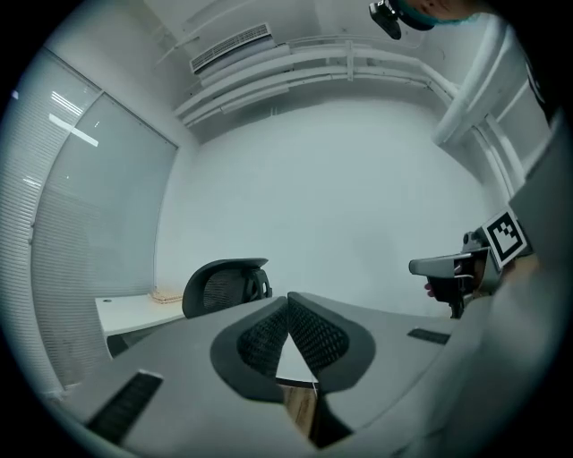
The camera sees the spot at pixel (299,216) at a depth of 37 in.
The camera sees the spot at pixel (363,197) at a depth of 33 in.
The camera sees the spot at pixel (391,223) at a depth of 30 in.
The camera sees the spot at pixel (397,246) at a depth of 29 in.
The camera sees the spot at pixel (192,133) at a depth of 53 in.
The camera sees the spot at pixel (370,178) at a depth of 34 in.
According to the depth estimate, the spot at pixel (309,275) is 33 in from the camera.
